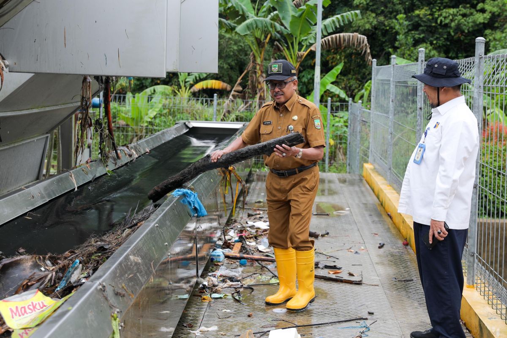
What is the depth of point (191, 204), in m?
4.398
